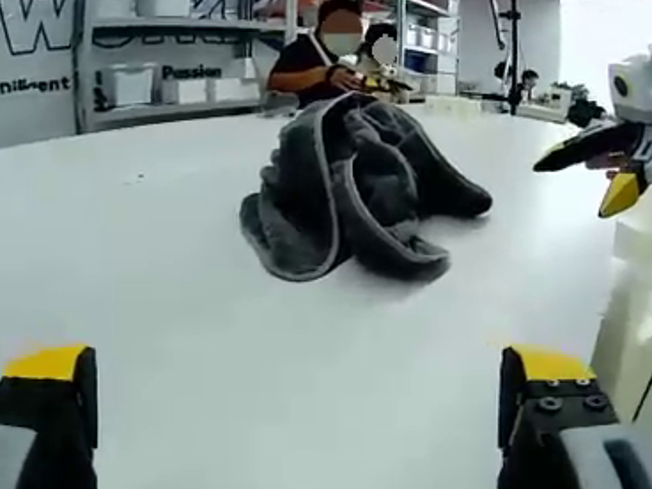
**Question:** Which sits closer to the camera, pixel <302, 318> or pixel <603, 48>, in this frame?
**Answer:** Pixel <302, 318>.

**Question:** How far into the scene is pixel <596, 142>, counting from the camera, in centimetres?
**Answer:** 32.9 centimetres.

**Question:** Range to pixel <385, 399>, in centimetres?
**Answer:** 19.7 centimetres.

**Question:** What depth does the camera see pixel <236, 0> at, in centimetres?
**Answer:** 299.4 centimetres.

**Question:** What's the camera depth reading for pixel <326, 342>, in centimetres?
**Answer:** 24.1 centimetres.

